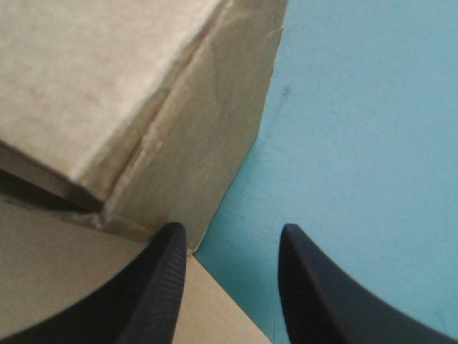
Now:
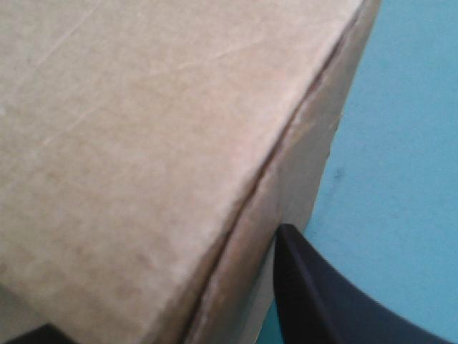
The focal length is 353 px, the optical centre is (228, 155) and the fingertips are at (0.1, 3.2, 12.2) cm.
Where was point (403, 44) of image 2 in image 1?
out of view
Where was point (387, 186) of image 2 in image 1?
[329, 102]
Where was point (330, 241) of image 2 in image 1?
[277, 150]
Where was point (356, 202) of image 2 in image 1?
[300, 116]
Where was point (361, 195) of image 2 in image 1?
[305, 110]
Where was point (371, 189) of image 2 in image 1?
[315, 105]
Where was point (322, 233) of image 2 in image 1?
[270, 144]
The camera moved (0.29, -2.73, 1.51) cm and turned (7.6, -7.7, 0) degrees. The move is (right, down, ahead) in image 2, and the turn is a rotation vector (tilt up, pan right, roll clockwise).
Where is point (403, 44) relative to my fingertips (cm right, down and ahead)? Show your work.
Match in image 1: out of view, so can't triangulate
Estimated depth ≈ 29.5 cm
Right of the camera ≈ 14.5 cm
Down from the camera ≈ -9.1 cm
Offset = (right, down, depth) − fingertips = (14.5, -9.1, 29.5) − (0.1, 3.2, 12.2) = (14.4, -12.3, 17.3) cm
Between the fingers? no
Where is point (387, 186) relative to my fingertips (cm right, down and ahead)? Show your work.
Match in image 1: (329, 102)
Lens distortion: small
Corrected for the turn = (329, 102) rotated by (-7.6, 7.7, 0) degrees = (381, 148)
Disparity in y = 148 − 186 = -38 px
Pixels from centre = 148 − 155 = -7 px
Depth = (focal length × move down − pixels from centre × move ahead) ÷ disparity = (353 × (-2.73) − (-7) × 1.51) ÷ (-38) = (-963.69 − (-10.57)) ÷ (-38) = -953.12 ÷ (-38) = 25.1 cm
Right of the camera = (x − centre x) × depth ÷ focal length = (387 − 228) × 25.1 ÷ 353 = 11.3 cm
Down from the camera = (y − centre y) × depth ÷ focal length = (186 − 155) × 25.1 ÷ 353 = 2.2 cm
Offset = (right, down, depth) − fingertips = (11.3, 2.2, 25.1) − (0.1, 3.2, 12.2) = (11.2, -1.0, 12.9) cm
Between the fingers? no
